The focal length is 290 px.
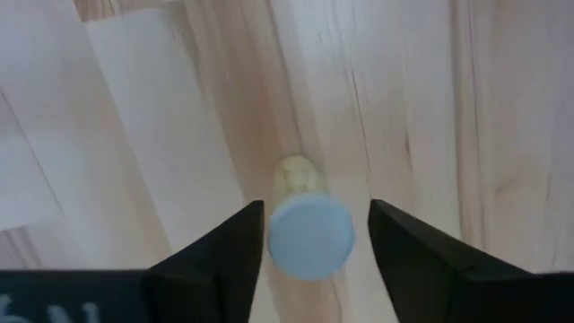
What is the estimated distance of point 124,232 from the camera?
15.0 cm

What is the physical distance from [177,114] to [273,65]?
5.0cm

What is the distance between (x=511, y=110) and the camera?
0.147 metres

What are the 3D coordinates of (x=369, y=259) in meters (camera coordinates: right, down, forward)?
(0.044, 0.054, 0.165)

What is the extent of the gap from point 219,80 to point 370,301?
0.492 ft

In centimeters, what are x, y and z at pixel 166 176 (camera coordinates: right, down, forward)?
(-6.1, 0.6, 14.3)

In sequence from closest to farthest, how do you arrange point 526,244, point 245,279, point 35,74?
1. point 245,279
2. point 35,74
3. point 526,244

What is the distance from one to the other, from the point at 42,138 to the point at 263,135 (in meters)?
0.102

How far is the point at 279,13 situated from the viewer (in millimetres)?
127

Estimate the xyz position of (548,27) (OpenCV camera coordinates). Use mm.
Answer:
(122, -65, 137)

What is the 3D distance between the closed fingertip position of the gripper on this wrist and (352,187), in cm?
4.9

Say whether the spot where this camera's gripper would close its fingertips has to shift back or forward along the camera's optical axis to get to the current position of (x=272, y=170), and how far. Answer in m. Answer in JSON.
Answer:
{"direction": "forward", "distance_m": 0.037}

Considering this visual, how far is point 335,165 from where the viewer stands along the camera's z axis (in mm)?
148

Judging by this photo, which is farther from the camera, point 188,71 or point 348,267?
point 348,267

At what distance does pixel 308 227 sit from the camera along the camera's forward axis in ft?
0.281

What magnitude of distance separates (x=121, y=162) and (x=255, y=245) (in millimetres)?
92

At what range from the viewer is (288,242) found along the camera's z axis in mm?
87

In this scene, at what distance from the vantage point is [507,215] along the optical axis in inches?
6.48

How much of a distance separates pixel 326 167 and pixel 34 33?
14.0 cm

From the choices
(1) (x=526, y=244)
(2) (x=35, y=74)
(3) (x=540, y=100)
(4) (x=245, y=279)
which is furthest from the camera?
(1) (x=526, y=244)

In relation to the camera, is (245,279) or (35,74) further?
(35,74)

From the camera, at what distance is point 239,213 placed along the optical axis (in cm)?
9.2

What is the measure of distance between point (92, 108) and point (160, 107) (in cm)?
3.0

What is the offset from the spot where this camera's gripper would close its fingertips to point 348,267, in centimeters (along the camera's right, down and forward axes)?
(2.2, 4.0, 5.7)

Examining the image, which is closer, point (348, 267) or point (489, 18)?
point (489, 18)

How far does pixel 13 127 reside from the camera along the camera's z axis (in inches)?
5.18

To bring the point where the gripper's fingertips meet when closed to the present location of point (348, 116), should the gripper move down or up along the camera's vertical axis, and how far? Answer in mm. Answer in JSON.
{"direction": "up", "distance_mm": 42}
